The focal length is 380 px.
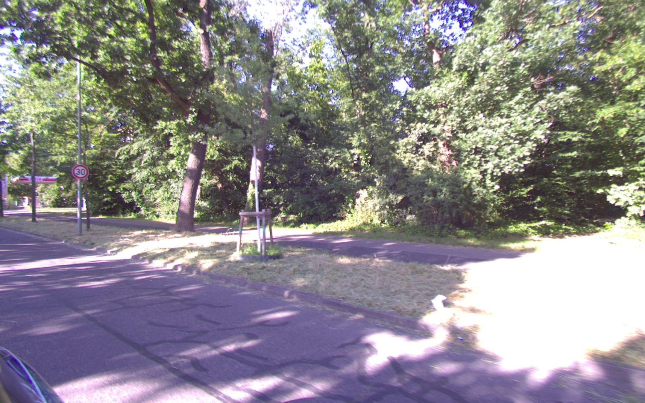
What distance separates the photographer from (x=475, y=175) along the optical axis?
1309cm

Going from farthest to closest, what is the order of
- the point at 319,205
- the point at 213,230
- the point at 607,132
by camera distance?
the point at 319,205, the point at 213,230, the point at 607,132

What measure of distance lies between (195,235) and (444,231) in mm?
9286

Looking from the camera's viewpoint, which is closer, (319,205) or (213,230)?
(213,230)

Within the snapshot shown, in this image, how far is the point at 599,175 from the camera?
53.4 feet

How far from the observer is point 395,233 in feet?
45.9

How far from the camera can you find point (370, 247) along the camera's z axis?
35.8ft

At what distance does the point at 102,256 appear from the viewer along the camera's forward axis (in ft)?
36.1

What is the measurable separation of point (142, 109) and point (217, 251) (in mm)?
16905

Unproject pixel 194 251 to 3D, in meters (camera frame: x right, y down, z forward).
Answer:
(-3.28, 1.25, 9.75)

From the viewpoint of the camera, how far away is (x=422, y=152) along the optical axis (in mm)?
15604

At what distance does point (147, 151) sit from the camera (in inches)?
1000

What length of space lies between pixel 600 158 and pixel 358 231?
1161 cm

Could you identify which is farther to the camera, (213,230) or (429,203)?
(213,230)

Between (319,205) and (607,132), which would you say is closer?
(607,132)

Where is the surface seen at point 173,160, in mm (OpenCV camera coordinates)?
(-8853, -2389, 22513)

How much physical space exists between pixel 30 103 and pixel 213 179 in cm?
1259

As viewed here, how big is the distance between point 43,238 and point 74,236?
8.81 ft

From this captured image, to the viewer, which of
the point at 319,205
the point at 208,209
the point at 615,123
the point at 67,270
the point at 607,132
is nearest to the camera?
the point at 67,270

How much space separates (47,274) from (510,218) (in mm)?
18351

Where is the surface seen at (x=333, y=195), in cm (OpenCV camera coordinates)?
(55, -28, 1897)

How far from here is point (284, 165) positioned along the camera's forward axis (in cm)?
1995

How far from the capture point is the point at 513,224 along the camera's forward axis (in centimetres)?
1510
